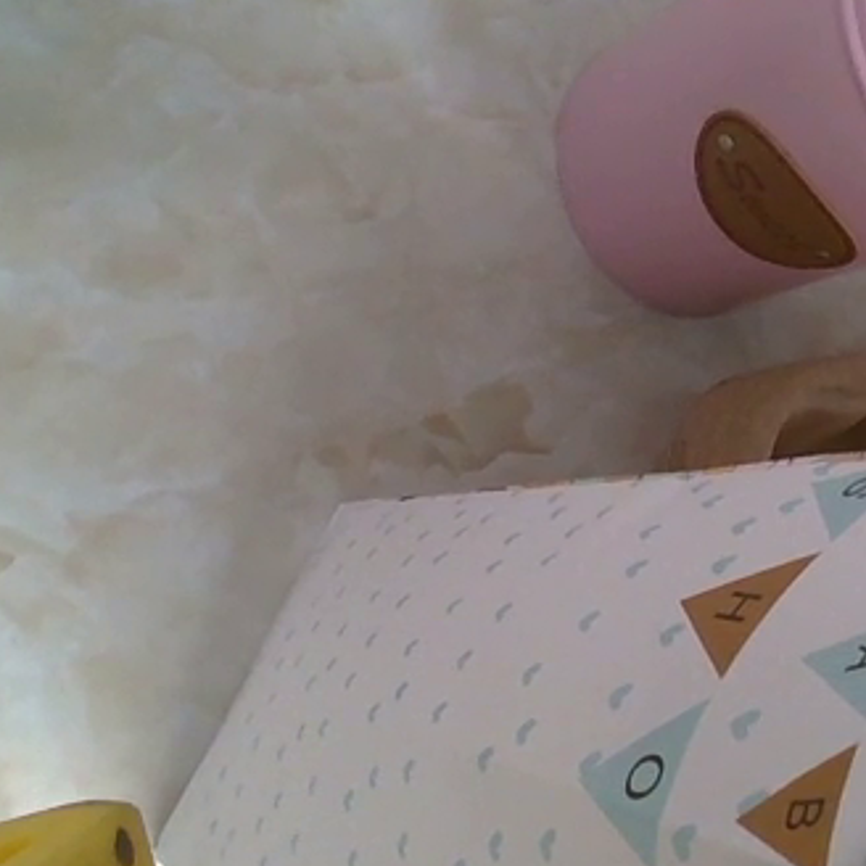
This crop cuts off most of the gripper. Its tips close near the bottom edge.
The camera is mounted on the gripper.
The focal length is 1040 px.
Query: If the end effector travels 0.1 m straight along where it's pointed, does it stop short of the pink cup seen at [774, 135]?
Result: yes
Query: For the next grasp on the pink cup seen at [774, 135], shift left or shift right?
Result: right
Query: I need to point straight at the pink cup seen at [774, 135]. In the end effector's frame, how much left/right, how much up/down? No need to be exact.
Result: 5 cm to the right, 3 cm up
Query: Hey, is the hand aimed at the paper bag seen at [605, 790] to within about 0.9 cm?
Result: no
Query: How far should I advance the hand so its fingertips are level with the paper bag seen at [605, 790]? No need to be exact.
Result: 3 cm
